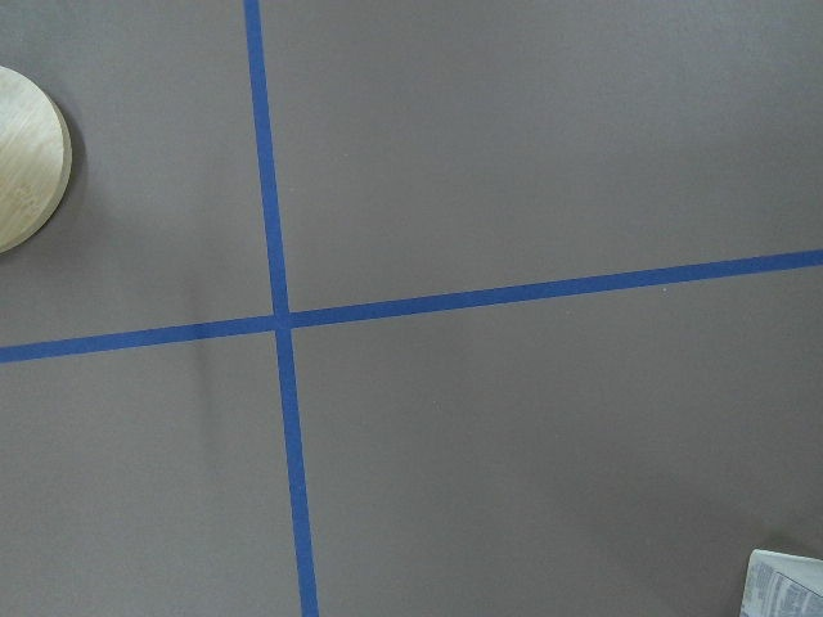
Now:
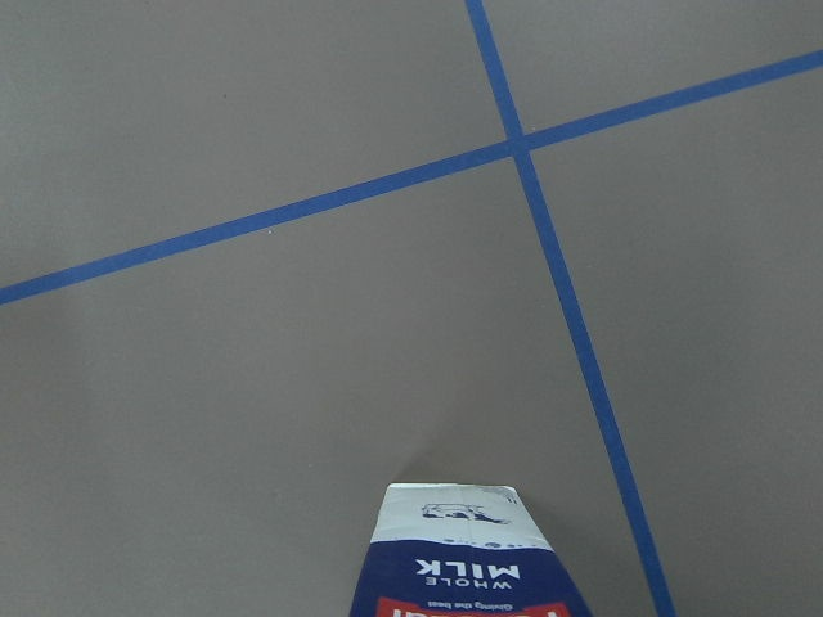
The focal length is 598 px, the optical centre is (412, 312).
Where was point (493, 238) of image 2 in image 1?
out of view
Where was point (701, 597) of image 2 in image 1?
out of view
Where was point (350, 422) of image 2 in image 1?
[722, 485]
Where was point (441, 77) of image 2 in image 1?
out of view
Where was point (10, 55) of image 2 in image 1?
[435, 77]
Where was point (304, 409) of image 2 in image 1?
[680, 465]
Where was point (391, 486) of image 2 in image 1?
[756, 552]
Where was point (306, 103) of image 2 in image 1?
[716, 174]
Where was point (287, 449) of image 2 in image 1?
[659, 500]
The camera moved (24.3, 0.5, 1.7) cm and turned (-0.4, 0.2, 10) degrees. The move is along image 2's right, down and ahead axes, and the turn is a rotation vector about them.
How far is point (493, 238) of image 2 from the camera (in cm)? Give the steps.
In image 1: out of view, so can't triangulate
Depth ≈ 36.1 cm
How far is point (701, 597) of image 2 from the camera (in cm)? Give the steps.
In image 1: out of view, so can't triangulate
Depth ≈ 34.0 cm
